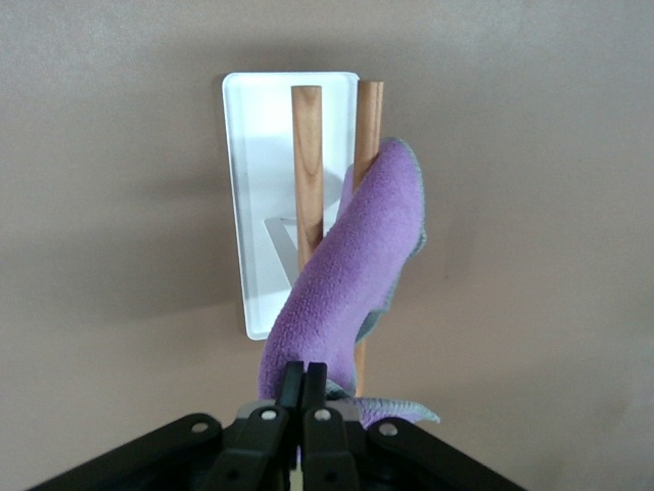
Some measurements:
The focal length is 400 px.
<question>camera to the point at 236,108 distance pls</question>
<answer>0.296 m</answer>
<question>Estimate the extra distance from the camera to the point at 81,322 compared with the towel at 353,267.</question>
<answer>0.156 m</answer>
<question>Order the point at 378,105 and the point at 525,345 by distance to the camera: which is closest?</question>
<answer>The point at 378,105</answer>
